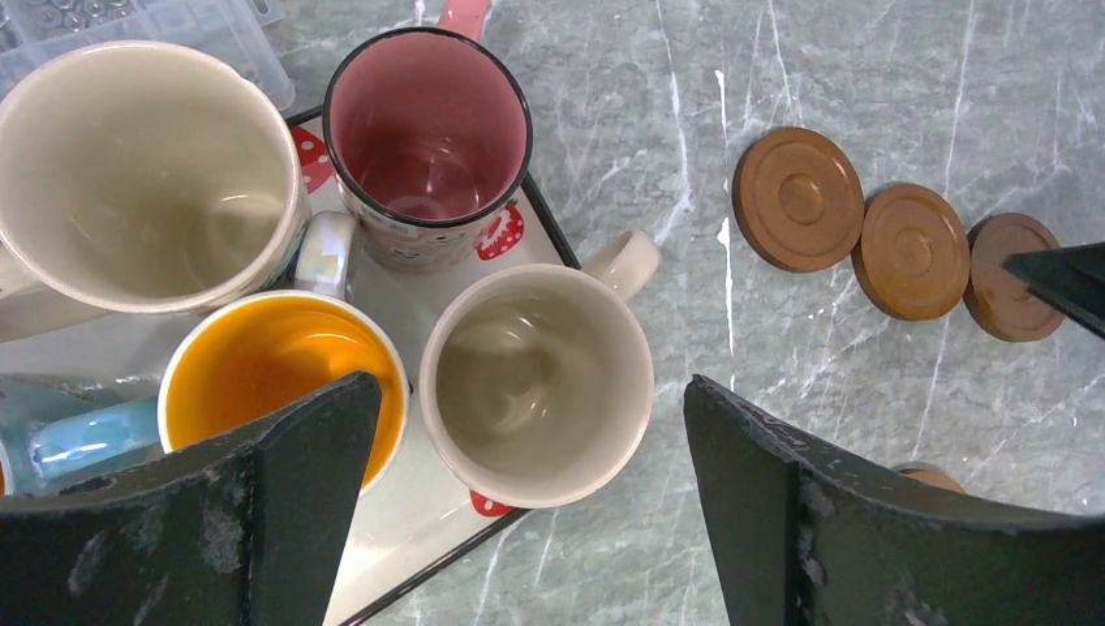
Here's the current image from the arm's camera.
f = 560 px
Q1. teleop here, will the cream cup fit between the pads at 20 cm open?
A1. yes

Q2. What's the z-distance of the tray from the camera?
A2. Somewhere near 32.4 cm.

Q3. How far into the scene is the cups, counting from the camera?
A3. About 30.7 cm from the camera.

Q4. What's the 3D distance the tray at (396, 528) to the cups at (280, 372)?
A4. About 11.1 cm, straight-line.

